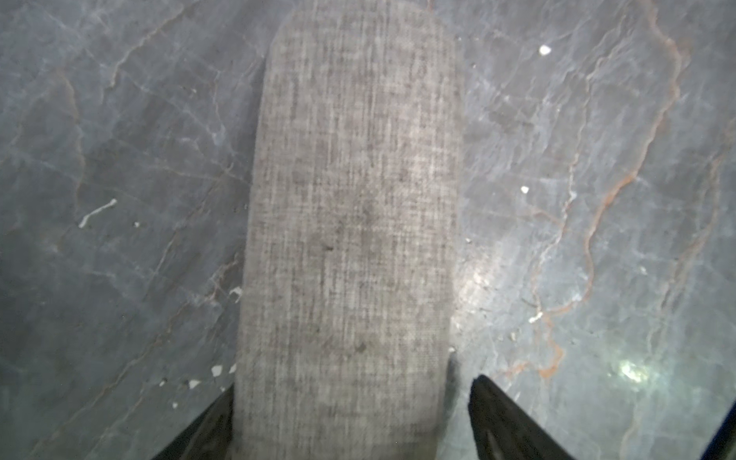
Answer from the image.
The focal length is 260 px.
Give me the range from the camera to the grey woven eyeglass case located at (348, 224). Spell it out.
eight centimetres
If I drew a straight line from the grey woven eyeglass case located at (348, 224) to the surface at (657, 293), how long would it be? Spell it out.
fourteen centimetres
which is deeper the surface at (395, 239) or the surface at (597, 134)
the surface at (597, 134)
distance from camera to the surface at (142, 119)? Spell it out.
ten centimetres
